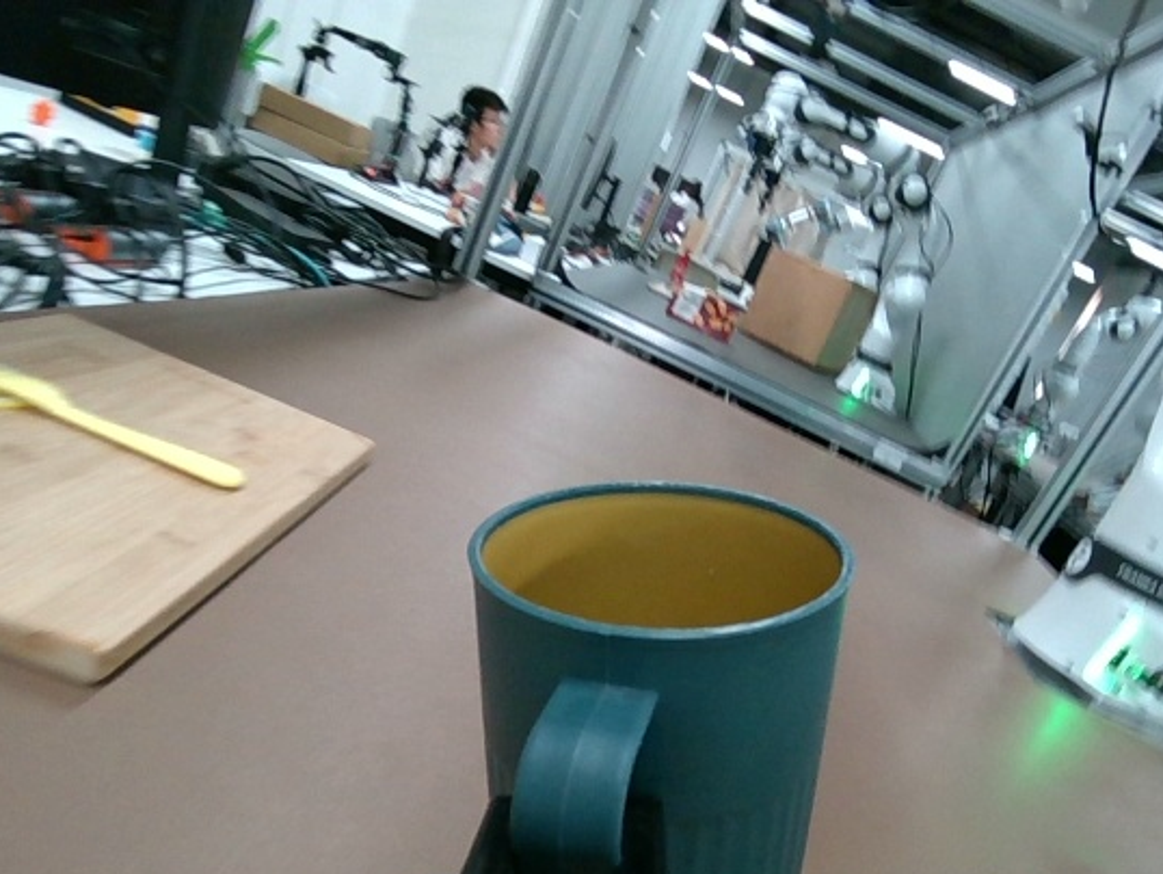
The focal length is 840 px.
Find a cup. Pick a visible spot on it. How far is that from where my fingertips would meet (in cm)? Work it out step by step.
Where the fingertips would meet: at (572, 845), depth ≈ 16.4 cm
Cup: at (740, 583), depth ≈ 20.3 cm
Forward = object depth - fingertip depth = 20.3 - 16.4 = 3.9 cm
Right of the fingertips ≈ 3.8 cm
Down from the fingertips ≈ -4.9 cm
Total distance = √(forward² + right² + down²) = √(3.9² + 3.8² + (-4.9)²) = 7.3 cm
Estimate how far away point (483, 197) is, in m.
1.511
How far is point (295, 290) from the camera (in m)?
1.017
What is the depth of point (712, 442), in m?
1.244
